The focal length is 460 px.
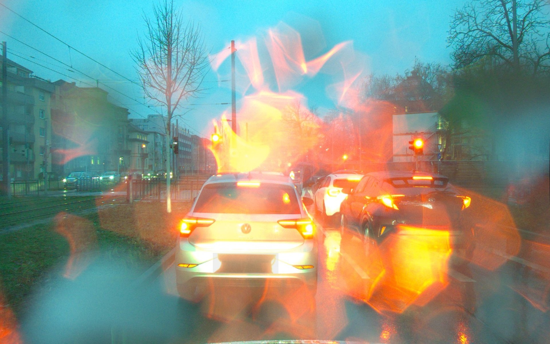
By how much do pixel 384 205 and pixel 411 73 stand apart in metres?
2.06

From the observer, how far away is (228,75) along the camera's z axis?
31.1 meters

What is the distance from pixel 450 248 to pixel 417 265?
556 mm

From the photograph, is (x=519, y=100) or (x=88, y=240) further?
(x=519, y=100)

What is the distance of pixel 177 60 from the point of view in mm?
13755

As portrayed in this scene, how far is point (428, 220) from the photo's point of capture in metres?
7.28

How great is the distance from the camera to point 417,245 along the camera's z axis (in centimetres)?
731

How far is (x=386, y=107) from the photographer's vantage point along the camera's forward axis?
24.3 ft

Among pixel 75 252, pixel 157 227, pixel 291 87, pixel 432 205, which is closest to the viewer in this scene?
pixel 432 205

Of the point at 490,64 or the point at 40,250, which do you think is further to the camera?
the point at 490,64

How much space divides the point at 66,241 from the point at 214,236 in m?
5.64

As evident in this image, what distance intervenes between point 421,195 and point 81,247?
5.98m

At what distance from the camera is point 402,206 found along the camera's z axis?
24.2 ft

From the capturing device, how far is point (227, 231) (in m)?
5.11

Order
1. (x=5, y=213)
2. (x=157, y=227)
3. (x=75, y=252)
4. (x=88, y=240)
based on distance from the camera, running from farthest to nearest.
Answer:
(x=5, y=213) → (x=157, y=227) → (x=88, y=240) → (x=75, y=252)

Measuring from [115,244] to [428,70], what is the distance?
629 centimetres

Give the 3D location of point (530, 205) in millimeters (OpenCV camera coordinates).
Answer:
(7644, 1044, 14104)

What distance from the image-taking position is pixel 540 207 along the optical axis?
14.3 meters

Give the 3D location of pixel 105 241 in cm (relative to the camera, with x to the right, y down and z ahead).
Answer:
(-345, 137, 920)

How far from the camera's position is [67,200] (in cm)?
2406

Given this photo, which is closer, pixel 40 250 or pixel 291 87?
pixel 40 250

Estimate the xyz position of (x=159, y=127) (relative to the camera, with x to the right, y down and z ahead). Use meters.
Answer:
(-3.78, -1.24, 14.50)

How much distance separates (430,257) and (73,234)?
7617mm
